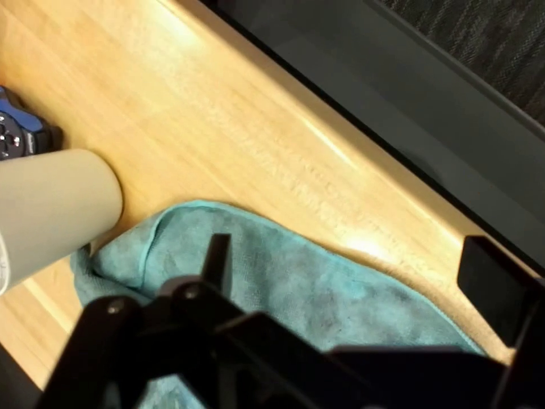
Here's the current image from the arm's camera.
Distance, the game controller at [14, 127] to the tall off-white cup at [31, 210]?
(A) 0.071 m
(B) 0.110 m
B
How far off is the tall off-white cup at [31, 210] from whoever took this picture?
(A) 0.148 m
(B) 0.608 m
(C) 0.073 m
(D) 0.300 m
D
Which is farther away in this picture, the game controller at [14, 127] or the spot at pixel [413, 315]?
(A) the spot at pixel [413, 315]
(B) the game controller at [14, 127]
B
How far away from the viewer does the spot at pixel [125, 149] sit?
(A) 0.078 m
(B) 0.362 m
(C) 0.168 m
B
In terms of distance to the camera, which is greater: the spot at pixel [448, 49] or the spot at pixel [363, 197]?
(A) the spot at pixel [363, 197]
(B) the spot at pixel [448, 49]
B
